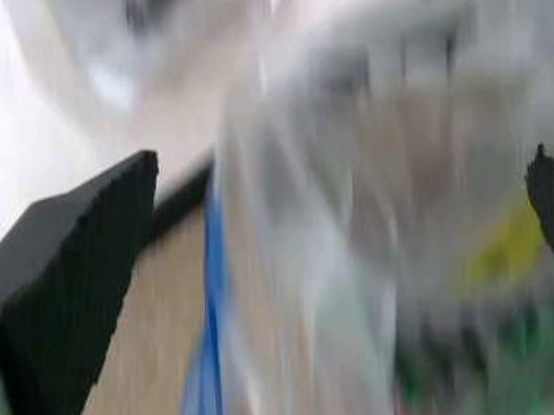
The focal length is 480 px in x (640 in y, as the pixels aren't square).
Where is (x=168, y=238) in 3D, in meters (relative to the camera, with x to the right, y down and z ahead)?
(-0.146, 0.031, 0.653)

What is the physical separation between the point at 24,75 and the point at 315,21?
1.204 ft

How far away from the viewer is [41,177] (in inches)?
21.57

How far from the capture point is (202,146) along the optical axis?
0.65 m

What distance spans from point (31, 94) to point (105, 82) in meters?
0.10

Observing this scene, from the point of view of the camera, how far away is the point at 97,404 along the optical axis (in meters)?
0.55

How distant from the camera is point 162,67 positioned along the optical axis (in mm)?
514

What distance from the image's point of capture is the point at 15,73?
1.603 ft

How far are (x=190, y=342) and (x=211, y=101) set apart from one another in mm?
231

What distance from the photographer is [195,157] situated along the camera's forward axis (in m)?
0.65

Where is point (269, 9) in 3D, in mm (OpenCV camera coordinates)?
(-9, -193, 609)

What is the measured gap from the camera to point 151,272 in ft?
2.06

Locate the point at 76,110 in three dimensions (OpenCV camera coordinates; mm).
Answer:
(-189, -69, 454)

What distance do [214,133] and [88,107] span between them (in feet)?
0.67

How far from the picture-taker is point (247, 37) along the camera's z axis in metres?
0.61

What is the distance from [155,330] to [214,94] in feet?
0.77

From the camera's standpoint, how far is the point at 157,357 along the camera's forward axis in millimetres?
563
